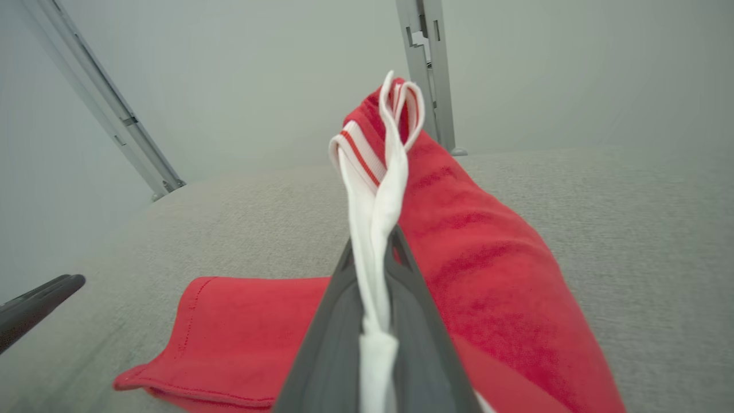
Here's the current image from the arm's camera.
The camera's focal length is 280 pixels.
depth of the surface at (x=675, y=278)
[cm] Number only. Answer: 15.8
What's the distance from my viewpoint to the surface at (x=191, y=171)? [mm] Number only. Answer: 945
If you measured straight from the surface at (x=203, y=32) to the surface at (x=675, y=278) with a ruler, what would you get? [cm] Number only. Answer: 82.5
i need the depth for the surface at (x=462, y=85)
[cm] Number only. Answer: 56.6
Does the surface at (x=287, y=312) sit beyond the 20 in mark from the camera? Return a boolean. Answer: false
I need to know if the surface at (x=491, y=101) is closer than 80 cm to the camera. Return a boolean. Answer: true
